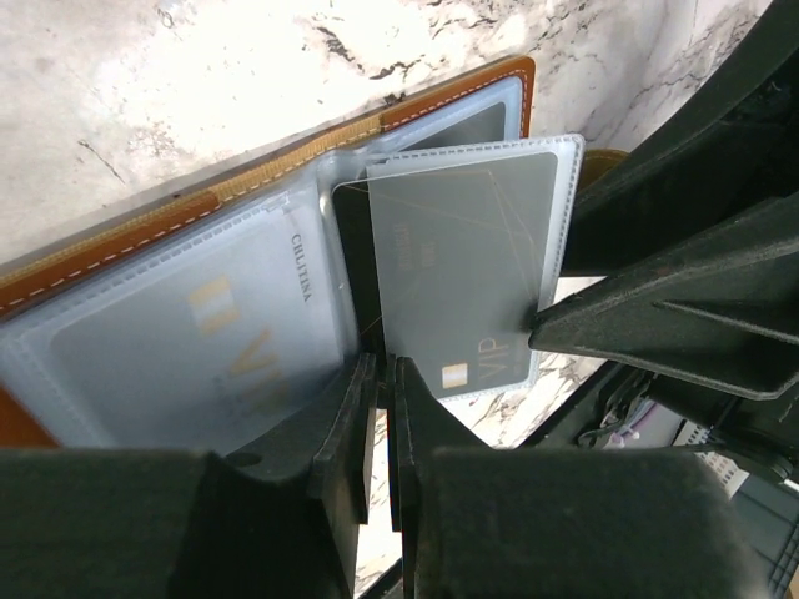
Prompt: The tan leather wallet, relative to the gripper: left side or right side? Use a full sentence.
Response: In this image, the tan leather wallet sits on the gripper's left.

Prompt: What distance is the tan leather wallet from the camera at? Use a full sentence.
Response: The estimated depth of the tan leather wallet from the camera is 7.6cm.

